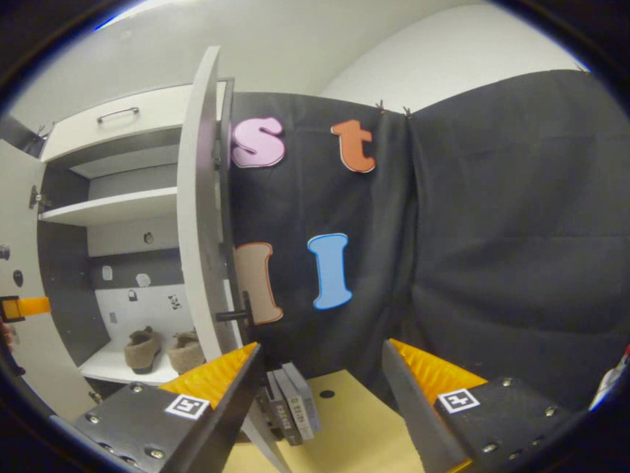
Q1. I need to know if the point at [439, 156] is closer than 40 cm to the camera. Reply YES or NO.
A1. NO

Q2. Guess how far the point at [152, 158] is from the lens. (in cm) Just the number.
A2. 50.4

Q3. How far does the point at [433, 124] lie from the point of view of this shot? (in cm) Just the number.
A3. 82.4

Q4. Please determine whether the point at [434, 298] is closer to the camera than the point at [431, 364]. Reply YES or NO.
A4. NO

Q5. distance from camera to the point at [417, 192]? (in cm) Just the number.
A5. 89.2

